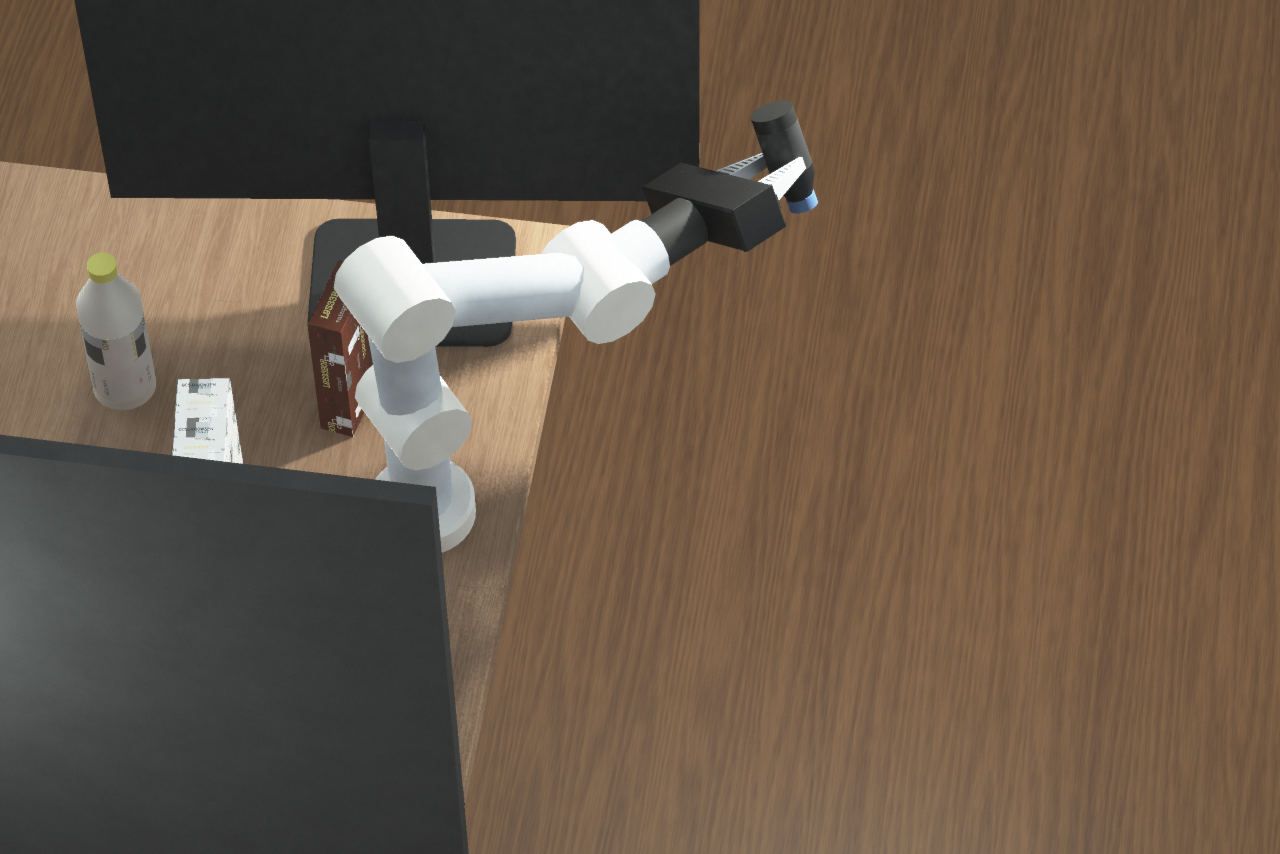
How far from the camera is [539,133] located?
4143mm

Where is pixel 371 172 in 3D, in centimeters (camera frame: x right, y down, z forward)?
(-28.0, -26.6, 419.9)

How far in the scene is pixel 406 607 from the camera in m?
3.615

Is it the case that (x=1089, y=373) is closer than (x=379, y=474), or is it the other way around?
(x=379, y=474)

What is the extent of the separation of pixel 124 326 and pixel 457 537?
40.7 centimetres

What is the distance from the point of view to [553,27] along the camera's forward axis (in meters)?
4.010

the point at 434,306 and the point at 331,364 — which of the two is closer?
the point at 434,306

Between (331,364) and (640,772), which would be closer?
(331,364)

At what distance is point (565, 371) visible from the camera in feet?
17.745

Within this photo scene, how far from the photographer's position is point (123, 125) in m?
4.144

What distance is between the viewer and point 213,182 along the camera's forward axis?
4.216 m

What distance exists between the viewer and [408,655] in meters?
3.681

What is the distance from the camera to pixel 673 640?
515.5 centimetres

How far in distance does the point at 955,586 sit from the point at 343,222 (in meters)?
1.167

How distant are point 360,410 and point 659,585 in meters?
1.040

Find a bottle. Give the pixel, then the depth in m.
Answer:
(785, 150), 4.060 m

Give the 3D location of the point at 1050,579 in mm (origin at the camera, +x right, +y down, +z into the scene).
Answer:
(531, 197, 5204)

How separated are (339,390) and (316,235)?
27.4cm
